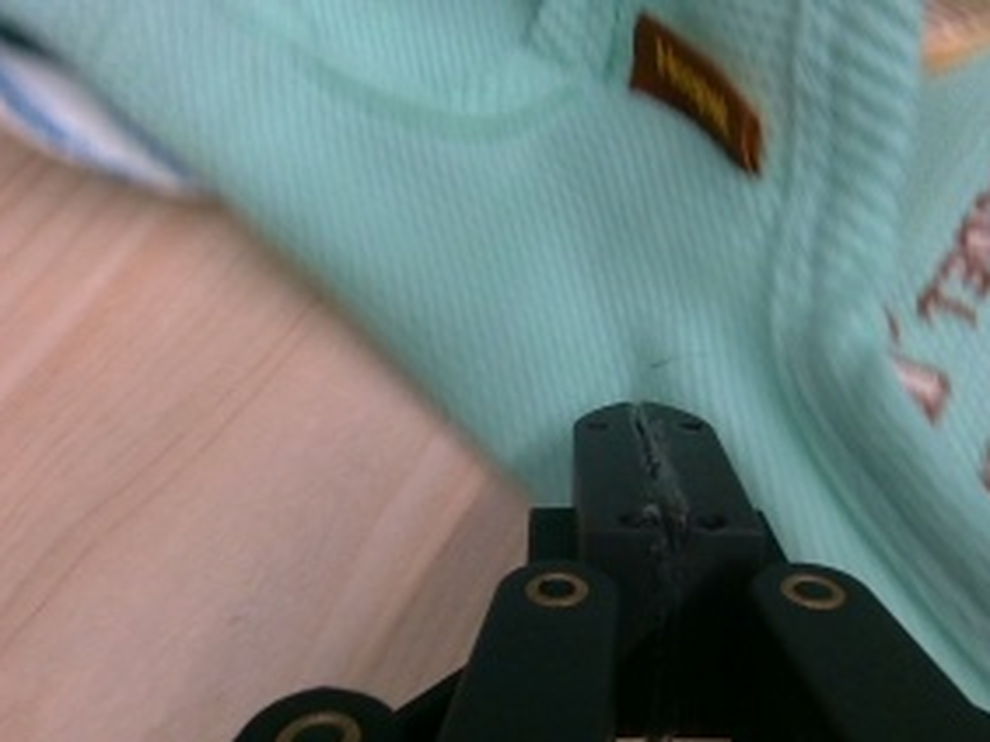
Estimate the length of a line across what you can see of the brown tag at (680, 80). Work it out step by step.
Actual span: about 2.4 cm
Edge pixels: (635, 47), (759, 138)
Span in pixels = sqrt((759 - 635)^2 + (138 - 47)^2) = 154 px
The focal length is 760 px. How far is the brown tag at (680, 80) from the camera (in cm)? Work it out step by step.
Distance = focal length * actual span / span in pixels = 760 * 2.4 / 154 = 11.8 cm
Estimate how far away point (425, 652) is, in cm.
10.9
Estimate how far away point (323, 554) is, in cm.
11.2
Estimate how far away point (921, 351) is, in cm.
10.0
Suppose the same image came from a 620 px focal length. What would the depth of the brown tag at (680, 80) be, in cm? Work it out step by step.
Distance = focal length * actual span / span in pixels = 620 * 2.4 / 154 = 9.7 cm
